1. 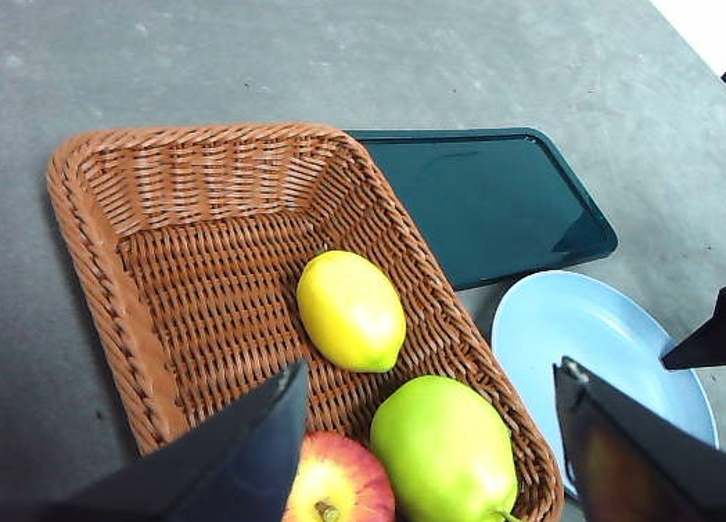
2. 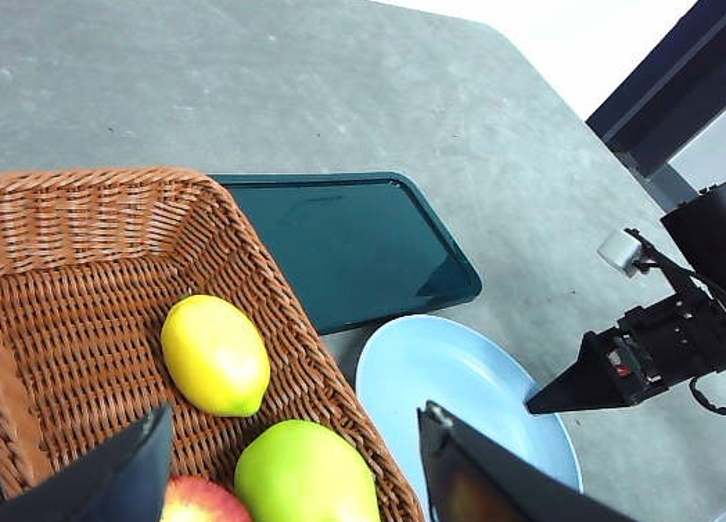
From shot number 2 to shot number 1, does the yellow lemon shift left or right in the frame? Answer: right
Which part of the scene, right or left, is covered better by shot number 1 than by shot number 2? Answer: left
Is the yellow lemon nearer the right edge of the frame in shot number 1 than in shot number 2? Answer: yes
